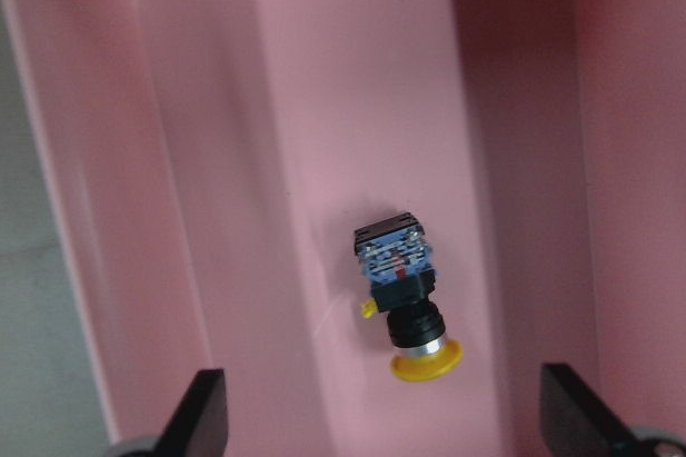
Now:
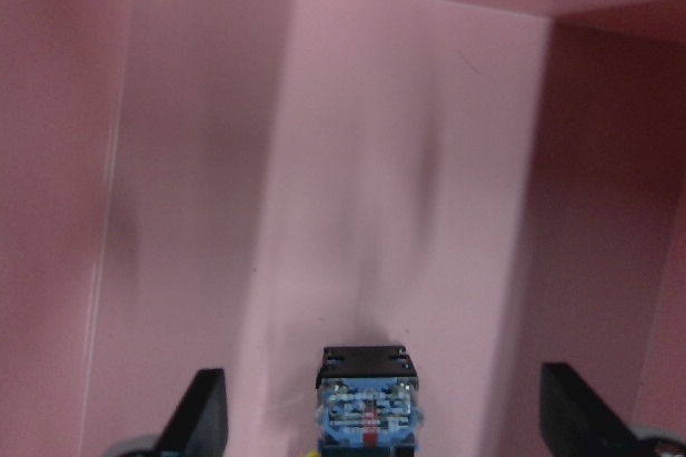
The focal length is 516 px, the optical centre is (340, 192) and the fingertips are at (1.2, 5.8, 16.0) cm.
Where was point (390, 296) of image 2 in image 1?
[388, 180]
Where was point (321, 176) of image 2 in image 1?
[314, 112]
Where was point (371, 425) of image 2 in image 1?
[399, 264]
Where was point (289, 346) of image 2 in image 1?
[329, 237]
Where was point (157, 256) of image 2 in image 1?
[220, 205]
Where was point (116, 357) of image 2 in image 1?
[213, 285]
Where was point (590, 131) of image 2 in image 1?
[497, 16]
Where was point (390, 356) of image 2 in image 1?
[400, 219]
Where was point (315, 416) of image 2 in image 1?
[360, 271]
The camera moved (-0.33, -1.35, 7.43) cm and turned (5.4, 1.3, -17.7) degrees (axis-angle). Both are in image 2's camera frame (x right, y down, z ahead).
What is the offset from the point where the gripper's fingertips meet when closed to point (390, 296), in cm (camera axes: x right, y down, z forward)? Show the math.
Same point in image 1: (388, 180)
Lens distortion: small
With the camera's turn undone = (388, 180) rotated by (-5.4, -1.3, 17.7) degrees = (370, 241)
Shift in y = 241 - 296 = -55 px
Pixels from centre = 241 - 192 = 49 px
Depth = (focal length * move down - pixels from centre * move ahead) / shift = (516 * (-1.35) - 49 * 7.43) / (-55) = (-696.6 - 364.07) / (-55) = -1060.67 / (-55) = 19.3 cm
Right of the camera = (x - centre x) * depth / focal length = (390 - 340) * 19.3 / 516 = 1.9 cm
Down from the camera = (y - centre y) * depth / focal length = (296 - 192) * 19.3 / 516 = 3.9 cm
Offset = (right, down, depth) - fingertips = (1.9, 3.9, 19.3) - (1.2, 5.8, 16.0) = (0.7, -1.9, 3.3) cm
Would closing now pinch that exact spot? no
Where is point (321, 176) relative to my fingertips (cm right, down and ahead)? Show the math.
Same point in image 1: (314, 112)
Lens distortion: small
With the camera's turn undone = (314, 112) rotated by (-5.4, -1.3, 17.7) degrees = (321, 155)
Shift in y = 155 - 176 = -21 px
Pixels from centre = 155 - 192 = -37 px
Depth = (focal length * move down - pixels from centre * move ahead) / shift = (516 * (-1.35) - (-37) * 7.43) / (-21) = (-696.6 - (-274.91)) / (-21) = -421.69 / (-21) = 20.1 cm
Right of the camera = (x - centre x) * depth / focal length = (321 - 340) * 20.1 / 516 = -0.7 cm
Down from the camera = (y - centre y) * depth / focal length = (176 - 192) * 20.1 / 516 = -0.6 cm
Offset = (right, down, depth) - fingertips = (-0.7, -0.6, 20.1) - (1.2, 5.8, 16.0) = (-1.9, -6.4, 4.1) cm
Would closing now pinch that exact spot? no
